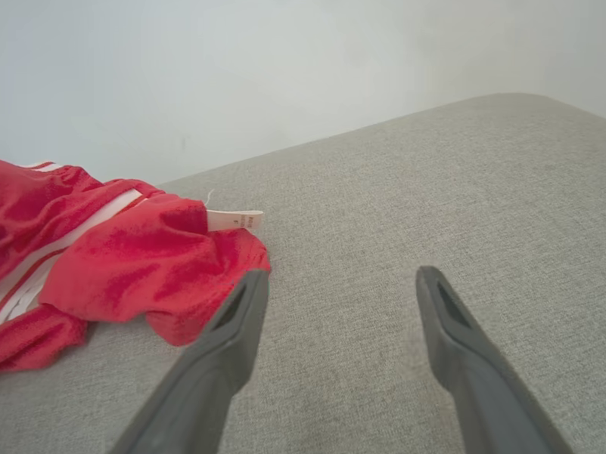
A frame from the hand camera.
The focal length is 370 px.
The estimated depth of point 48,251 from the camera is 24.7 centimeters.
The estimated depth of point 438,331 from the camera is 8.2 centimeters.
The estimated depth of point 499,223 from the camera is 22.5 centimeters.
The estimated depth of point 330,227 from the camera is 26.6 centimeters.
